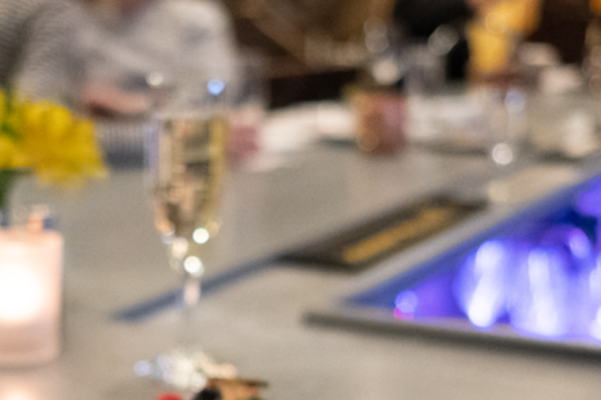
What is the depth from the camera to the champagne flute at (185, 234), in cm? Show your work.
Edge pixels: (183, 94), (189, 393)
True size across the view ≈ 31.8 cm
Size in the image = √((189 − 183)² + (393 − 94)²) = 299 px
Focal length ≈ 1210 px
Depth = focal length × true size / size in the image = 1210 × 31.8 / 299 = 128.7 cm
